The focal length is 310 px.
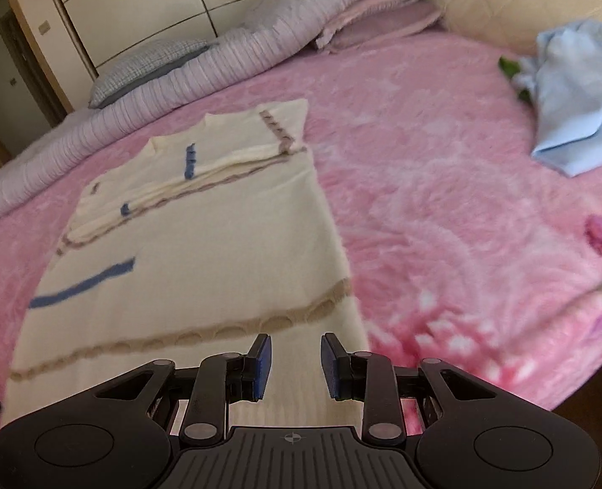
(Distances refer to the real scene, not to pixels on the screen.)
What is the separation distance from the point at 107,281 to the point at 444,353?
0.348 metres

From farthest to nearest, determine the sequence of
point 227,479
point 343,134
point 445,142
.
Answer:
point 343,134 > point 445,142 > point 227,479

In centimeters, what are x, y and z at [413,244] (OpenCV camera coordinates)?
(9.5, -0.1, 25.4)

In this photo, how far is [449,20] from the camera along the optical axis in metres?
0.712

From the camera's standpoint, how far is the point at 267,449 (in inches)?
1.97

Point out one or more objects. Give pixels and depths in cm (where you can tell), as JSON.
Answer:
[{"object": "crumpled light blue garment", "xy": [579, 96]}, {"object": "rolled lilac duvet", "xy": [159, 101], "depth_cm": 71.9}, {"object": "wardrobe", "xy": [132, 12]}]

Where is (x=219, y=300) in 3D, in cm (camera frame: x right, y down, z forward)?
(-6.9, 4.7, 25.7)

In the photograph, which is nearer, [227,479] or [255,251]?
[227,479]

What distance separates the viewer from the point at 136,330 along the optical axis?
0.251 meters

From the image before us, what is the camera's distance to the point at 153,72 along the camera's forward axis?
748mm

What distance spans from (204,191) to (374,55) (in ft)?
1.951

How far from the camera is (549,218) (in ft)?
0.756

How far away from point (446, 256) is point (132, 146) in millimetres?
739

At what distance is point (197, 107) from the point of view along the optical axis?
71.1 cm

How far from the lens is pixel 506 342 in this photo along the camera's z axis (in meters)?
0.177

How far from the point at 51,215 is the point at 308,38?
0.801 metres

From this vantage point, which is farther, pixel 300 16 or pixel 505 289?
pixel 300 16

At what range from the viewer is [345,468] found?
0.045m
